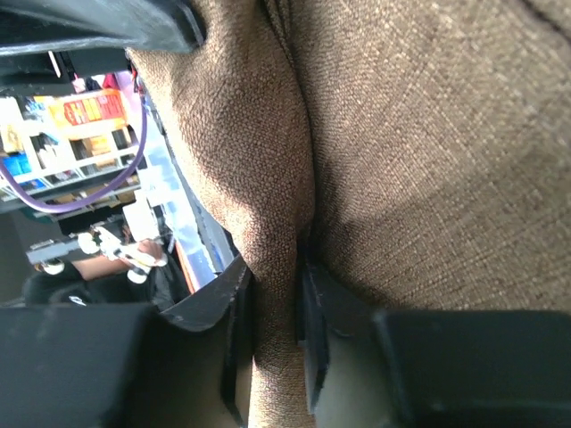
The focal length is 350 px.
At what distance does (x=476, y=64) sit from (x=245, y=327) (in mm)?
88

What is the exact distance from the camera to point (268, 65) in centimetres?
9.5

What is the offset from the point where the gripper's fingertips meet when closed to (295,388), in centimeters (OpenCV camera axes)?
(0.6, 4.2, -3.0)

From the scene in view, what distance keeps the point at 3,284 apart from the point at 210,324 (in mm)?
2926

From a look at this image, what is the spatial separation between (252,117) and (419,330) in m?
0.076

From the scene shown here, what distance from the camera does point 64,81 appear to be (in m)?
0.320

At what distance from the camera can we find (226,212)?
10.9 centimetres

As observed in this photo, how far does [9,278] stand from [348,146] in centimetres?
292.7

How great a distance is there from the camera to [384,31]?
0.072m

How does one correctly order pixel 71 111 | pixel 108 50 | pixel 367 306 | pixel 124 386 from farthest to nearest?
pixel 71 111 > pixel 108 50 > pixel 367 306 > pixel 124 386

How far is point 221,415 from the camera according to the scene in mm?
79

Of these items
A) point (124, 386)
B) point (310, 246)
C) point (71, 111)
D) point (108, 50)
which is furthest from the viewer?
point (71, 111)

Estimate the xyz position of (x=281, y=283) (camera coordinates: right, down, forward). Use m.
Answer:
(-0.002, 0.022, 0.111)

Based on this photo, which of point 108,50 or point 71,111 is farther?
point 71,111

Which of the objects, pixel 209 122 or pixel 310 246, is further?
pixel 310 246

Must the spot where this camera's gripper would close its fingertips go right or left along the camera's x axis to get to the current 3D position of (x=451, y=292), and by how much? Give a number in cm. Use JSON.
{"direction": "right", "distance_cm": 4.0}

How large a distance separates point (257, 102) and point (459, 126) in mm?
52

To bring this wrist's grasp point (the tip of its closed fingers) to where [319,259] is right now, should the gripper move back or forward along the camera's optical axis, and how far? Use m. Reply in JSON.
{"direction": "back", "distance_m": 0.020}

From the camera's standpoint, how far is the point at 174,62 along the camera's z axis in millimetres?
98

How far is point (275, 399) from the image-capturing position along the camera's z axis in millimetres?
119

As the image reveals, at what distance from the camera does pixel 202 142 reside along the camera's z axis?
9.7cm

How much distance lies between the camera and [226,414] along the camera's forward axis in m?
0.081

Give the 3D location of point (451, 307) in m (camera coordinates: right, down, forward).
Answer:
(0.038, 0.022, 0.081)

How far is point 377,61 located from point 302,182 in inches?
1.67

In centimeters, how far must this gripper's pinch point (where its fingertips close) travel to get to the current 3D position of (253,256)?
4.2

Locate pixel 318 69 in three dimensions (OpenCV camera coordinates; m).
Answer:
(0.009, -0.039, 0.094)

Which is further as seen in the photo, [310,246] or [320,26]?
[310,246]
